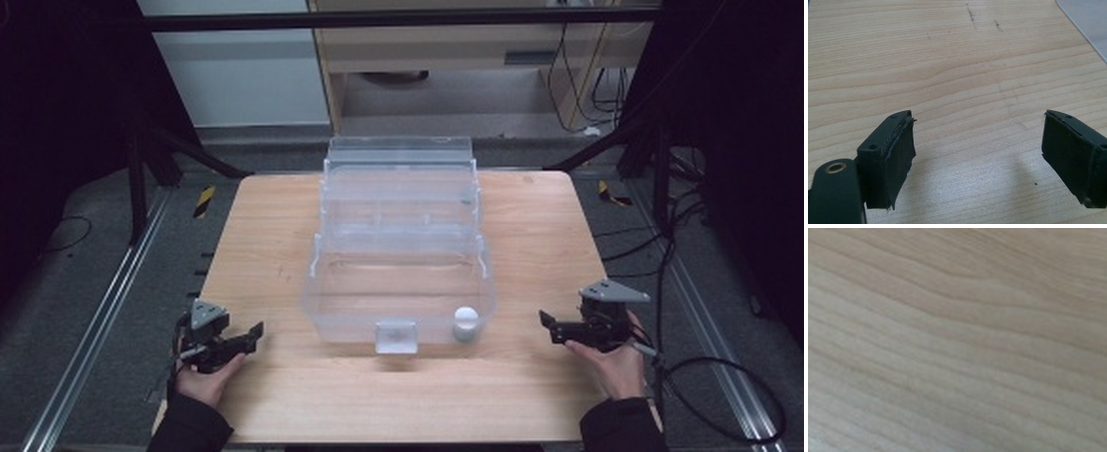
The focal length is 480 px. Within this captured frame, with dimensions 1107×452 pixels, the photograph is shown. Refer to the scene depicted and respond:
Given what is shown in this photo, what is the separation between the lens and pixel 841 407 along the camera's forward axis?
14.4 centimetres

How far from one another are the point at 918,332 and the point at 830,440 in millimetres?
45

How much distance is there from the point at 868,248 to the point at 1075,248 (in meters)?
0.08

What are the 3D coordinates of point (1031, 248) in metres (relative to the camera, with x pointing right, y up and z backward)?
(0.027, 0.035, -0.184)

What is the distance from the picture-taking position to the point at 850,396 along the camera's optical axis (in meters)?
0.15

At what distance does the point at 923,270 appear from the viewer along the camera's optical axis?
0.566 feet

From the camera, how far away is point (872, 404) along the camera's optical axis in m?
0.15

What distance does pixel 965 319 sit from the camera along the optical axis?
0.541 feet

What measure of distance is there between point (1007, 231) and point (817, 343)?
0.279 feet

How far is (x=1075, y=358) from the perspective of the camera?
16.3 centimetres

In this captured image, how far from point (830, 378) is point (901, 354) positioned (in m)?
0.02

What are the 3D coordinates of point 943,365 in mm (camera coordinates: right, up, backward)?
(-5, -8, -155)

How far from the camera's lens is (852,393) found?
147 millimetres

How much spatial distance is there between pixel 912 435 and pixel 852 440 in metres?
0.02

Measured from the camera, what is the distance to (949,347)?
0.521ft

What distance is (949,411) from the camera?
14.8cm

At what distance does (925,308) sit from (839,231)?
0.05 metres

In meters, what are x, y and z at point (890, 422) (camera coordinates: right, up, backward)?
(-0.020, -0.024, -0.144)

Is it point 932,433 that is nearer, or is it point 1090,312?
point 932,433
